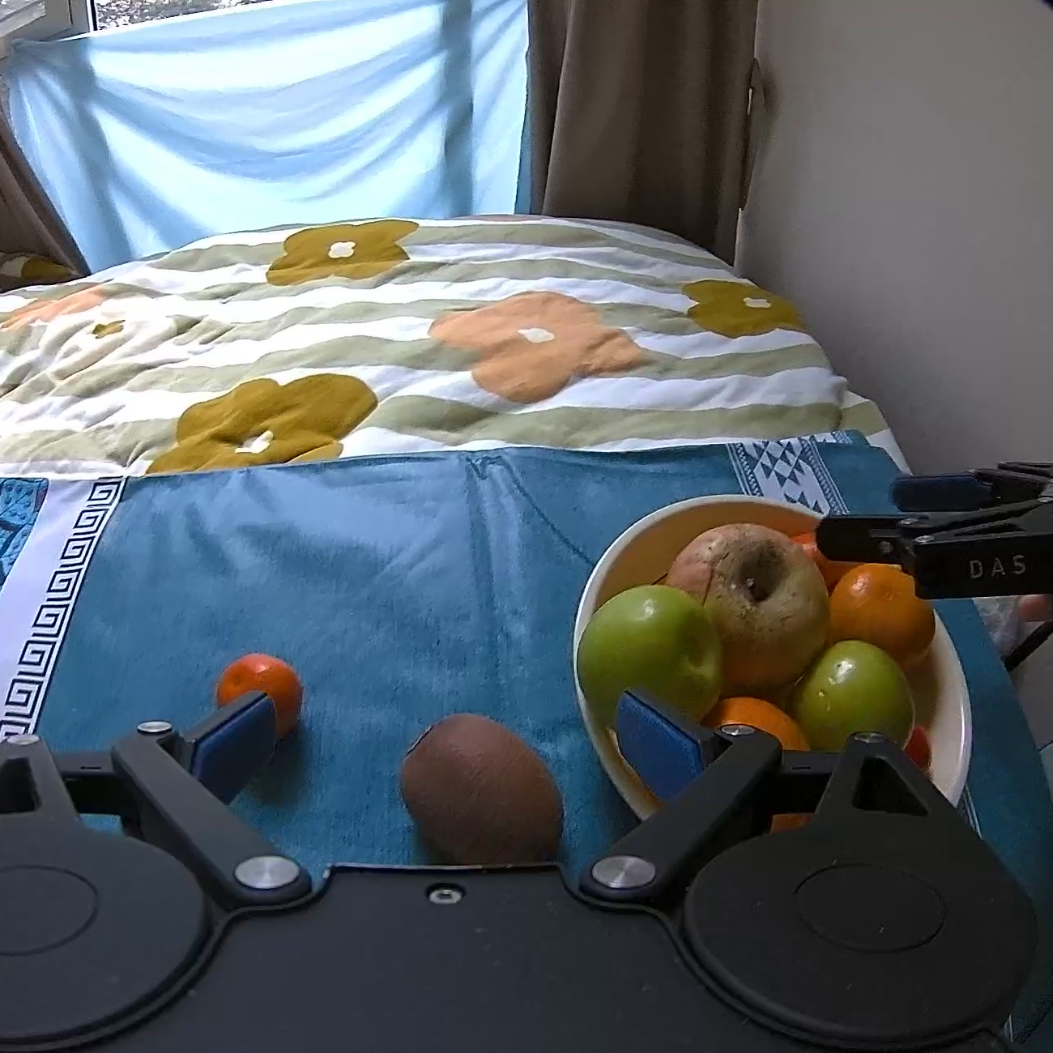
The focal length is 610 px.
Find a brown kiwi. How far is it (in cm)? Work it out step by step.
Position in the image: (480, 795)
Opposite edges: (401, 792), (556, 786)
Apparent size = √((556 - 401)² + (792 - 786)²) = 155 px
Physical size ≈ 5.5 cm
Distance from the camera = focal length · physical size / apparent size = 610 · 5.5 / 155 = 21.6 cm
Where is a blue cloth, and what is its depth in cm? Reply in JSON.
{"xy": [170, 133], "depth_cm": 110.5}
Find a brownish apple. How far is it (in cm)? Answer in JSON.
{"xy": [764, 598], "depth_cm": 21.4}
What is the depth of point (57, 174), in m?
1.104
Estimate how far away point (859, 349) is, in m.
0.878
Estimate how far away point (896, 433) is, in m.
0.822
